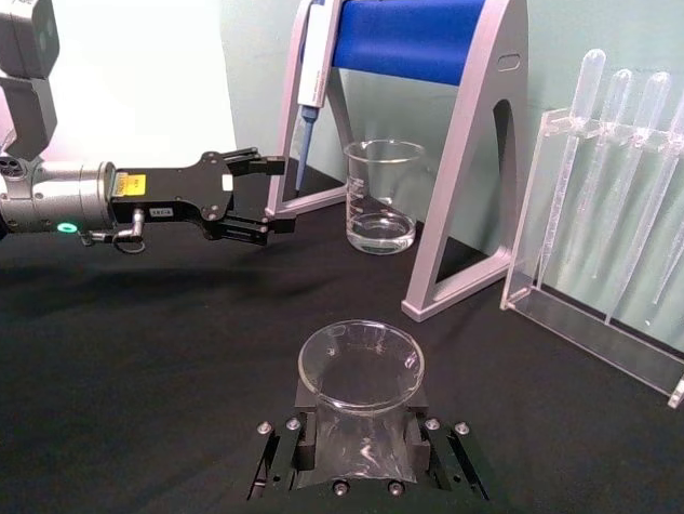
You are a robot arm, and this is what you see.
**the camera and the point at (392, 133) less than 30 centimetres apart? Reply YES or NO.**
NO.

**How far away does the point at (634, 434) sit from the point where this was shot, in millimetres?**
295 millimetres.

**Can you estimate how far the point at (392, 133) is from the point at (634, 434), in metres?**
0.444 metres.

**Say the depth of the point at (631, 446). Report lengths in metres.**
0.288 metres.

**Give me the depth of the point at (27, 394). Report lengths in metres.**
0.331 metres.

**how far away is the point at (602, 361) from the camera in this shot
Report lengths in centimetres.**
35.5 centimetres.

